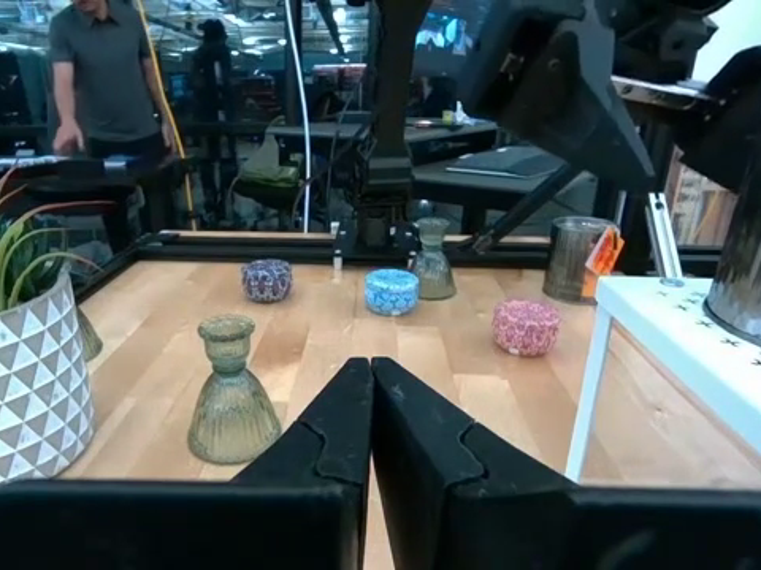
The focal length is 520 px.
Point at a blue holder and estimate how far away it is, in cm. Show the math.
Location: (389, 292)
Edge pixels: (365, 292), (417, 292)
Size in the image = 417 − 365 = 52 px
Real size ≈ 6.0 cm
Distance from the camera = focal length × real size / size in the image = 520 × 6.0 / 52 = 60.0 cm
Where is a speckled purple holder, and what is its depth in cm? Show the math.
Location: (267, 274)
Edge pixels: (243, 281), (290, 281)
Size in the image = 290 − 243 = 47 px
Real size ≈ 5.8 cm
Distance from the camera = focal length × real size / size in the image = 520 × 5.8 / 47 = 64.2 cm
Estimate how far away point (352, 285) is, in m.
0.69
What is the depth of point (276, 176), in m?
3.00
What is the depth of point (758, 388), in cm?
16.8
